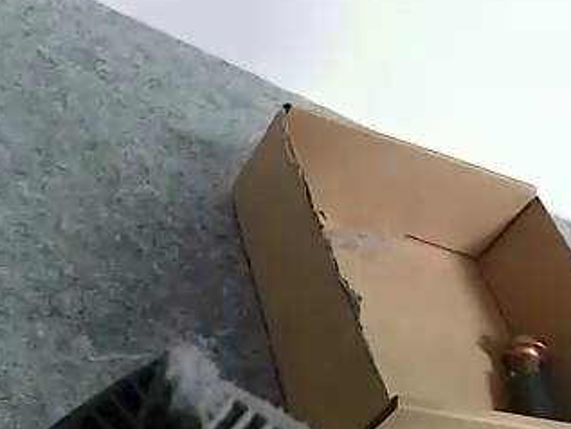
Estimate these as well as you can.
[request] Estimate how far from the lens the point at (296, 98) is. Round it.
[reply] 50 cm, roughly.
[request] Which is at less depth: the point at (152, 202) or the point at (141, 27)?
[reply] Pretty sure it's the point at (152, 202).
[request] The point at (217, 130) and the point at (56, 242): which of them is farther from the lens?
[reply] I'd go with the point at (217, 130).
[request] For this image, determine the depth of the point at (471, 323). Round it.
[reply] I'd say 40 cm.
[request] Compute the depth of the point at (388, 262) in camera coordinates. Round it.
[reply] Roughly 40 cm.
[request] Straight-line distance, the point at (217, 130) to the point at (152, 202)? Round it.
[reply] roughly 9 cm
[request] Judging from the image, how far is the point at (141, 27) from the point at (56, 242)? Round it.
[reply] Somewhere around 20 cm.
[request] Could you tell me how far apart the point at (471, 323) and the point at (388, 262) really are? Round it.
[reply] Estimated: 5 cm.
